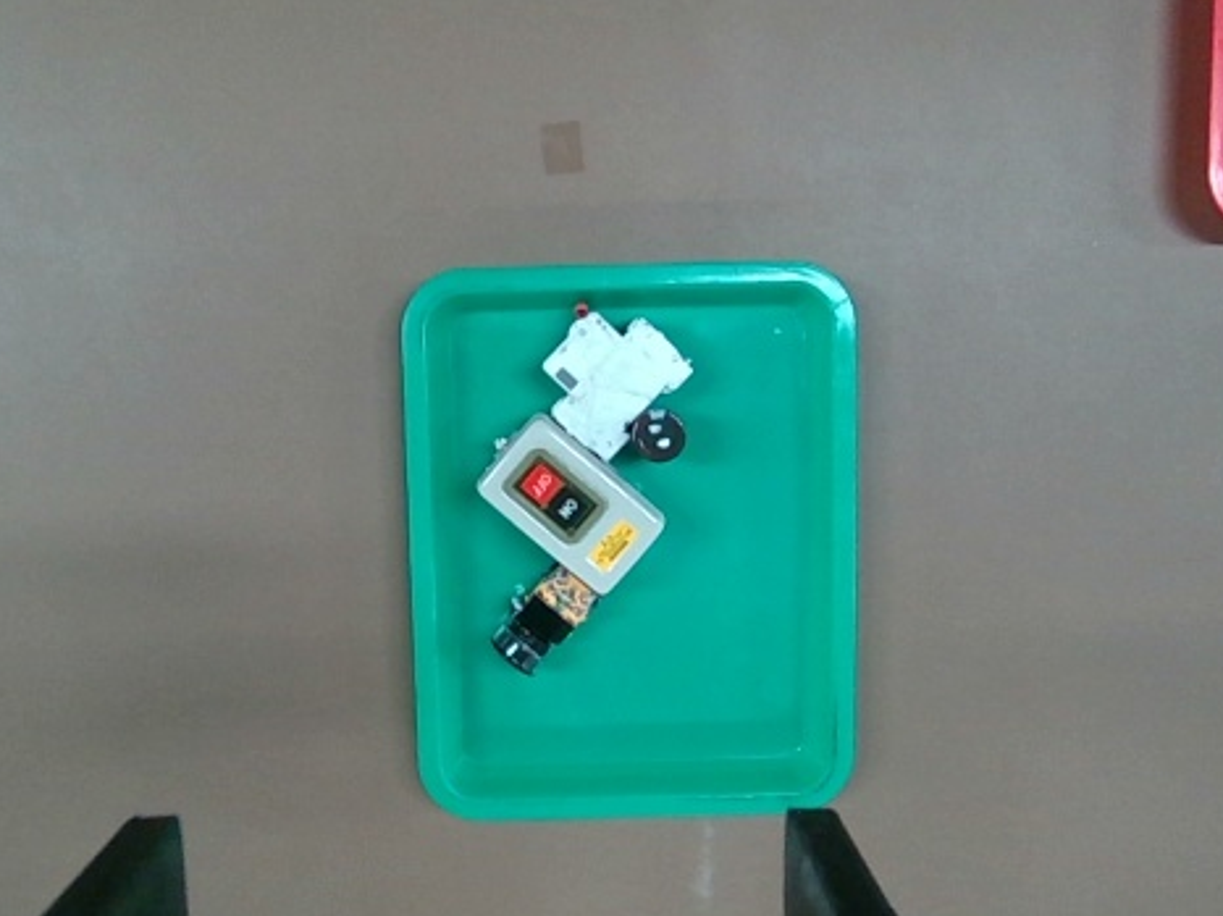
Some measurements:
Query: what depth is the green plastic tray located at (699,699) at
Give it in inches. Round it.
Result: 25
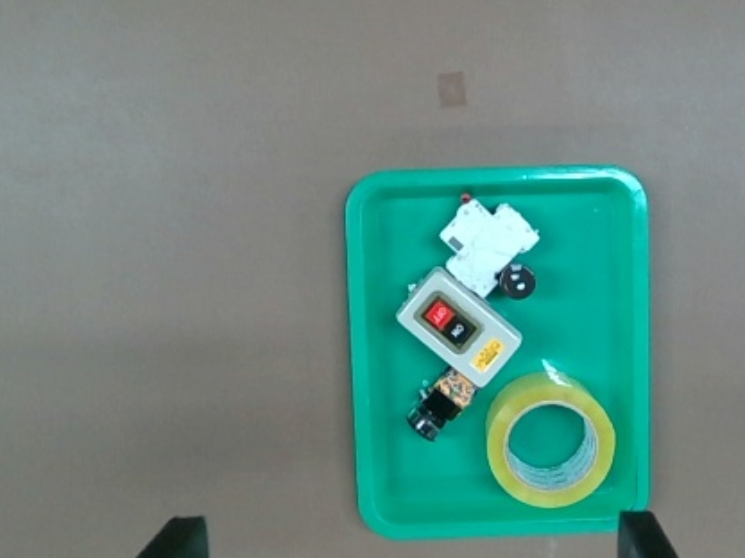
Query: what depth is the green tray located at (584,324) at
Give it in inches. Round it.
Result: 25
